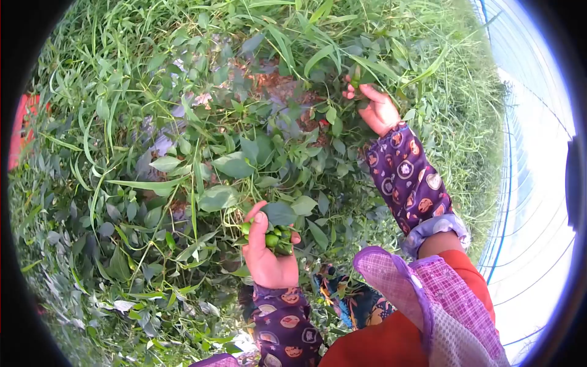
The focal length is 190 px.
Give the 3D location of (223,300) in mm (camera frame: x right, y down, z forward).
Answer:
(-245, 395, 521)

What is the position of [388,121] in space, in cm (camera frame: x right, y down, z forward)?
(18.9, -12.7, 33.1)

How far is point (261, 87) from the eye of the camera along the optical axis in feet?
1.945

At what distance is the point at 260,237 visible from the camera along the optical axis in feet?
0.796

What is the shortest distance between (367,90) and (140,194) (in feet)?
2.188

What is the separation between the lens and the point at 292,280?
0.256 m

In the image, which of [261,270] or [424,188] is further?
[424,188]

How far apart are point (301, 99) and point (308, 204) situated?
18.88 inches

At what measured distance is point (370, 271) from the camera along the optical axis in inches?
5.39

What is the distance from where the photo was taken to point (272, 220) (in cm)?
25.8

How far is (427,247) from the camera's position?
0.797 ft

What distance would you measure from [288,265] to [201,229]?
367mm

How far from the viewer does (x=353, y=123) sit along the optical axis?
431 mm

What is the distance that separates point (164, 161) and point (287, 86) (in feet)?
1.674

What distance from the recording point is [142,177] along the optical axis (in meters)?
0.451

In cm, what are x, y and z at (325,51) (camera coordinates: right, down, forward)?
(4.2, -18.6, 21.1)

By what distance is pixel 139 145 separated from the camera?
1.400ft

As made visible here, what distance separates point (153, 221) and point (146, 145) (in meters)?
0.348

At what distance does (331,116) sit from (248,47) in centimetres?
20.0
